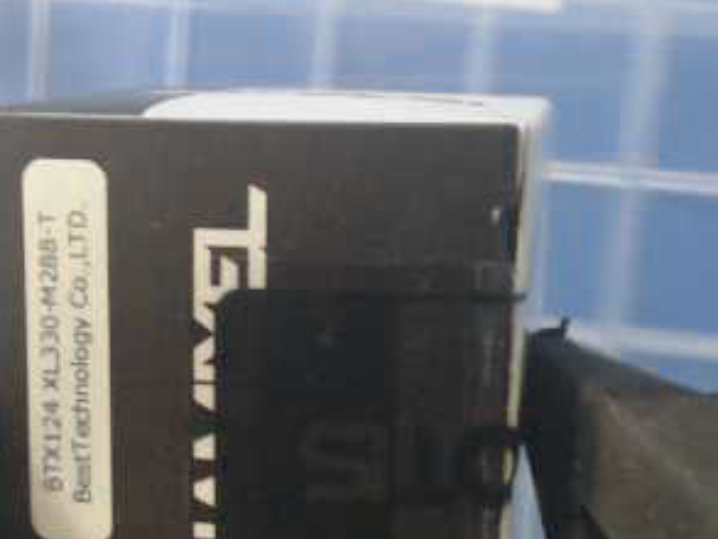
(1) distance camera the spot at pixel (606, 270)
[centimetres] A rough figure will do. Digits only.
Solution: 21
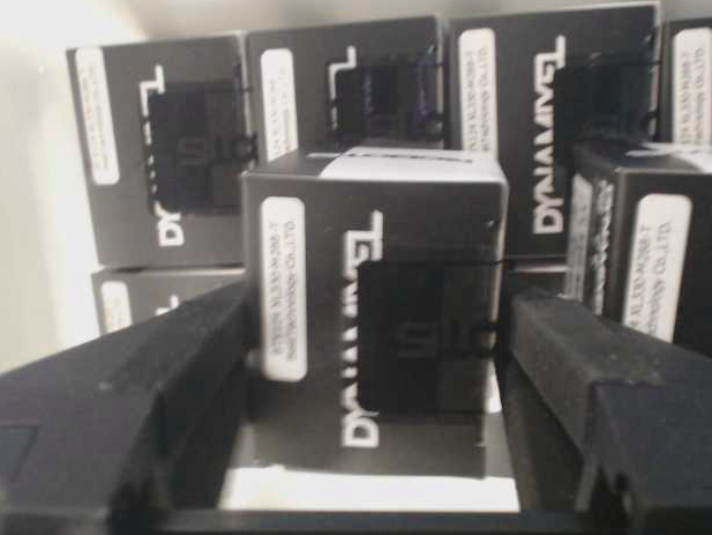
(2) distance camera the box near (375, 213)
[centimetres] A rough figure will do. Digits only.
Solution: 13
